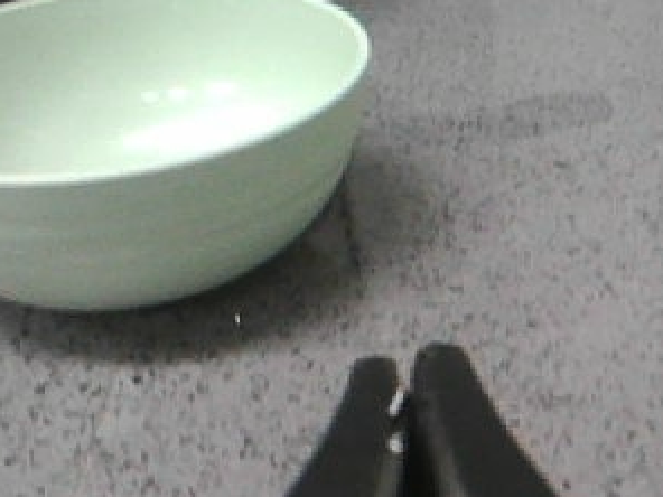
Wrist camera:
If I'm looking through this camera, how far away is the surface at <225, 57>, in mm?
350 millimetres.

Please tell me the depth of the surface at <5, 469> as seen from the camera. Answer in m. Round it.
0.25 metres.

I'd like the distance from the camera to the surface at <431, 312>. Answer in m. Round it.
0.28 metres.

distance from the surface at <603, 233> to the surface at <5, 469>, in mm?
165 millimetres.

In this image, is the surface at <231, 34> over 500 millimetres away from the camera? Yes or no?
No.

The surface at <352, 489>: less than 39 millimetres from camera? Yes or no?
No.

